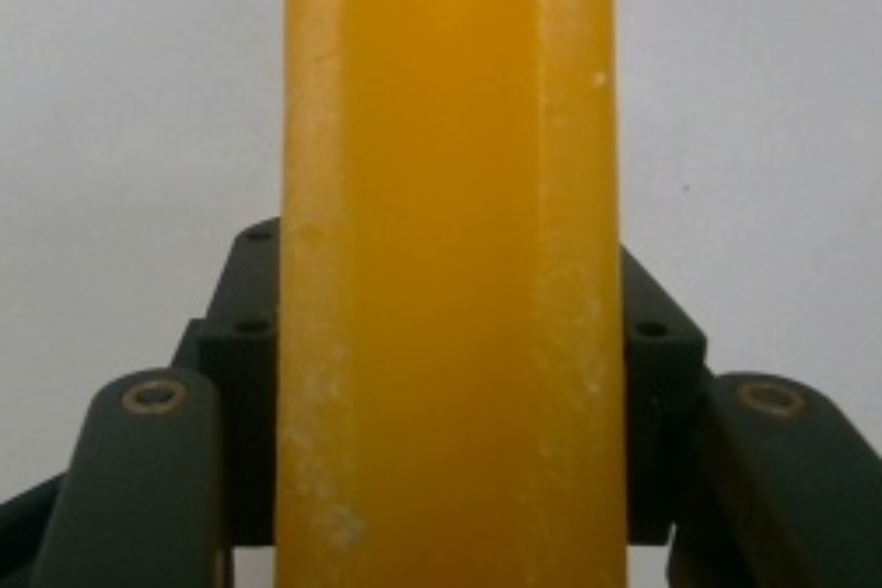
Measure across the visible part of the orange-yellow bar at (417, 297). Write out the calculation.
Physical size ≈ 3.3 cm
Edges: (281, 297), (617, 297)
Size in the image = 617 − 281 = 336 px
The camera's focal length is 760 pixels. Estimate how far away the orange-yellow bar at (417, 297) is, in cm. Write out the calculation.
Depth = focal length × physical size / size in the image = 760 × 3.3 / 336 = 7.5 cm
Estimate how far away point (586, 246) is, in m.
0.07
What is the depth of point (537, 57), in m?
0.07
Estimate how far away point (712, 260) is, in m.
0.19
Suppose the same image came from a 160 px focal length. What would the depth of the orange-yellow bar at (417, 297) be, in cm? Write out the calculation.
Depth = focal length × physical size / size in the image = 160 × 3.3 / 336 = 1.6 cm
